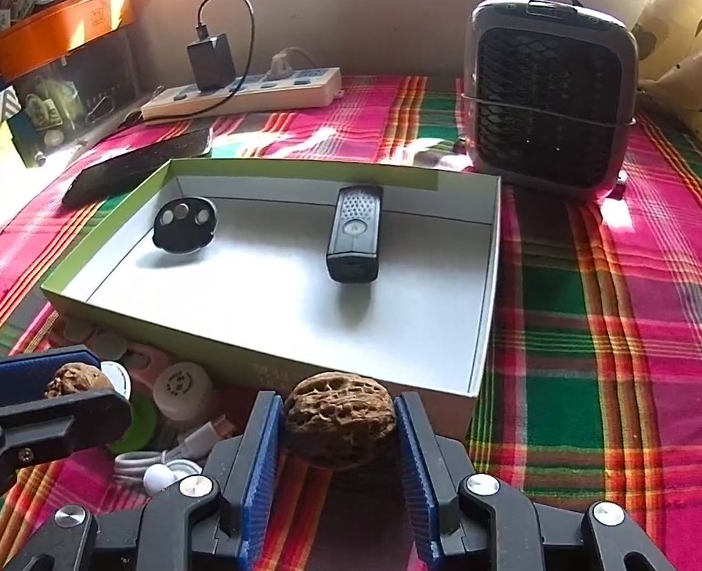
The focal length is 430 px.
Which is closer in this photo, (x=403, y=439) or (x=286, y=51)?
(x=403, y=439)

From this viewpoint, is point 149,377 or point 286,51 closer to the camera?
point 149,377

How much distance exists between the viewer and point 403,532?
138 millimetres

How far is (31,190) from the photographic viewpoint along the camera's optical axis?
0.42m

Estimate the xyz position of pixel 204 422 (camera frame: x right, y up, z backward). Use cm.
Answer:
(-6.3, -5.9, -17.0)

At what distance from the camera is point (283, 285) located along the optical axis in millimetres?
235

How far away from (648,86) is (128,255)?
22.12 inches

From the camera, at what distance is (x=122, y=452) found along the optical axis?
0.535 feet

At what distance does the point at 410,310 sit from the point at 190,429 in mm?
120

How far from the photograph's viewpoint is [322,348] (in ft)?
0.66

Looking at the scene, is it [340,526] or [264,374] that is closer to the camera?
[340,526]

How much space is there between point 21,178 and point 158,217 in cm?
38.6

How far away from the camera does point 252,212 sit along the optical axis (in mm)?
289

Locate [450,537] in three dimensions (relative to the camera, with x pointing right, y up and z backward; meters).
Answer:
(0.019, -0.047, -0.069)

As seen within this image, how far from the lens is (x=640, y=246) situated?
234 mm

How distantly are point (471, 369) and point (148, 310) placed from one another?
181 mm

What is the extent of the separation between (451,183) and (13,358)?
23.8 cm

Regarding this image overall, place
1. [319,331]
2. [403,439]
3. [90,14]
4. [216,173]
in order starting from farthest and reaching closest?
[90,14]
[216,173]
[319,331]
[403,439]

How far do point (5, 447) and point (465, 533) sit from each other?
0.12m

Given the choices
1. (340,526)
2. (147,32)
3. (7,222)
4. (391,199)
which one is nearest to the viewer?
(340,526)

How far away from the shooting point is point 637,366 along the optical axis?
17.2 centimetres

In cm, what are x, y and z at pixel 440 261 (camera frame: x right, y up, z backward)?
(5.0, 1.3, -23.5)

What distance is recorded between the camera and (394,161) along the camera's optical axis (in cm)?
32.7
